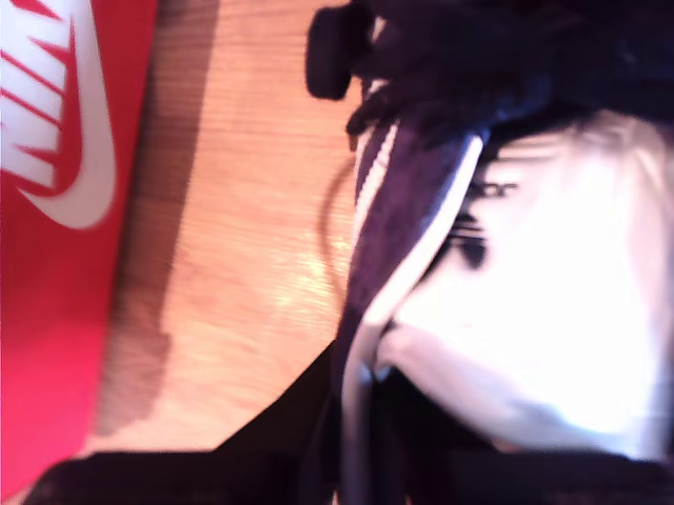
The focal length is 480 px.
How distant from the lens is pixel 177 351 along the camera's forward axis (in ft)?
0.643

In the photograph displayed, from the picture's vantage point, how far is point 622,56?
10.4 centimetres

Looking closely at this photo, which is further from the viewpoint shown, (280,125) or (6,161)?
(280,125)

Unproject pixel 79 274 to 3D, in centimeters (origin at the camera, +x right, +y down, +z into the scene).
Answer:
(-9.1, 0.7, 16.6)

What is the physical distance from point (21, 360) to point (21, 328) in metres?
0.012

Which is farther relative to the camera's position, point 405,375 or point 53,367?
point 53,367

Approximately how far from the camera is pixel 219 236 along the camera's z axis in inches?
7.41

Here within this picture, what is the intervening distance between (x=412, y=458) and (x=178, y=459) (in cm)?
3.6

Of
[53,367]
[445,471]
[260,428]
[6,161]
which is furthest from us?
[53,367]

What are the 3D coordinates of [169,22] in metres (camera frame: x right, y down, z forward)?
(-0.065, -0.086, 0.179)

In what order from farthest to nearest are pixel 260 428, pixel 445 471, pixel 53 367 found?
pixel 53 367, pixel 260 428, pixel 445 471

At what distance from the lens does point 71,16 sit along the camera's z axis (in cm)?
13.3

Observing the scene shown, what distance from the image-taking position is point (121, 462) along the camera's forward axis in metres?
0.056

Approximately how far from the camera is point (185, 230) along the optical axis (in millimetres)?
192

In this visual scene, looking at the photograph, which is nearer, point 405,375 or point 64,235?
point 405,375

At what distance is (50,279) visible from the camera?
15.4 cm

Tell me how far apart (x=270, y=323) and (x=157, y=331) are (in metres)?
0.053

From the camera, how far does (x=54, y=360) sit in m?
0.168

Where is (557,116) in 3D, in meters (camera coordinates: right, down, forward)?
(0.049, -0.031, 0.110)

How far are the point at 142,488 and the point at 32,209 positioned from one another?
11.7 cm

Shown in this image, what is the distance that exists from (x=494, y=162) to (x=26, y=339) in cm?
15.0

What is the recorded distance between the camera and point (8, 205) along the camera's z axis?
0.434 ft

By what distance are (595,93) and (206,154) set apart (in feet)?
0.443
